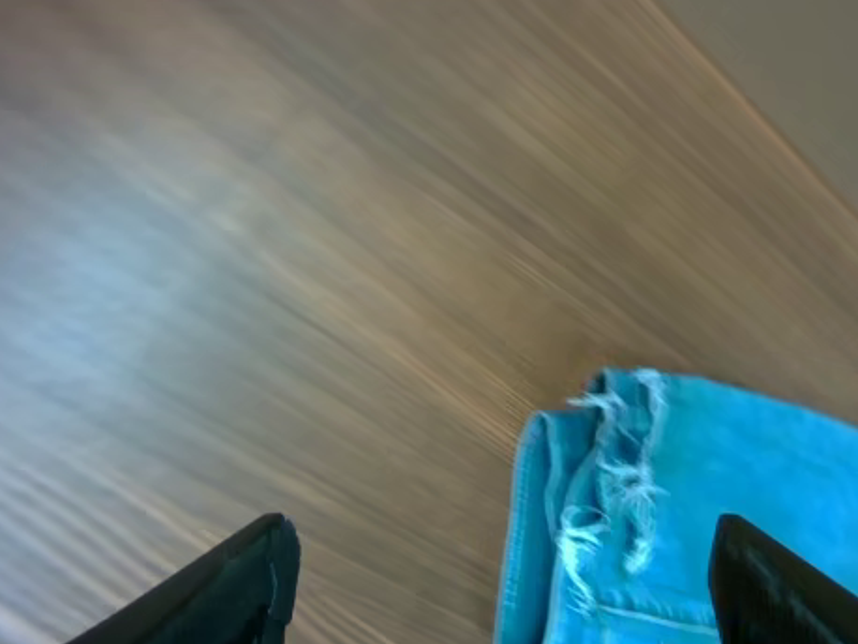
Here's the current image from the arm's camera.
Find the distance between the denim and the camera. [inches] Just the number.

15.2

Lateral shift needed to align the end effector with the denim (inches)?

right: 4.2

